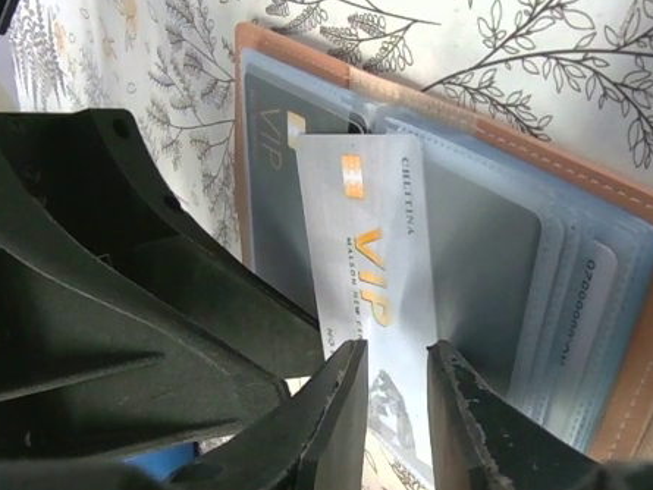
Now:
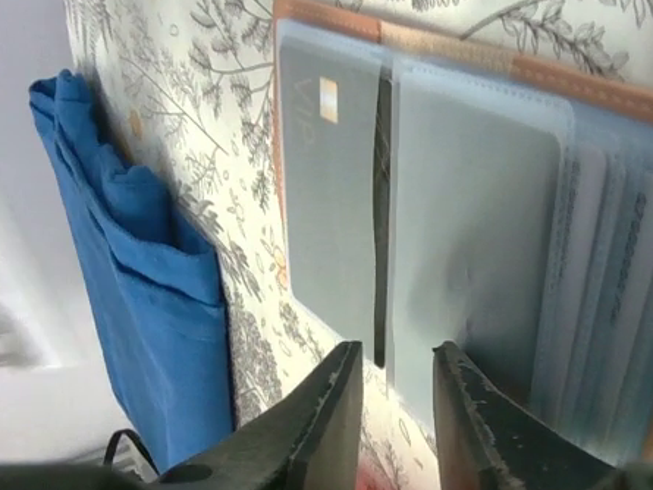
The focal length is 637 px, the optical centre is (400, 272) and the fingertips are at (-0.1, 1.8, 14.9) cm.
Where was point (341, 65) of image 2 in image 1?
[309, 103]
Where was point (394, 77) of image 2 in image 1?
[364, 124]
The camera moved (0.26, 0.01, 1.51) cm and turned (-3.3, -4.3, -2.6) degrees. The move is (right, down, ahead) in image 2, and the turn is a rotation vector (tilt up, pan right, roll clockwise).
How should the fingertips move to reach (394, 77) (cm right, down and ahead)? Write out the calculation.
Same point in image 1: (364, 124)
Lens distortion: too large to triangulate
Depth ≈ 14.6 cm
Right of the camera = (x - centre x) * depth / focal length = (394 - 400) * 14.6 / 637 = -0.1 cm
Down from the camera = (y - centre y) * depth / focal length = (77 - 272) * 14.6 / 637 = -4.5 cm
From the fingertips = (right, down, depth) - fingertips = (-0.1, -4.5, 14.6) - (-0.1, 1.8, 14.9) = (0.0, -6.3, -0.3) cm
Between the fingers? no
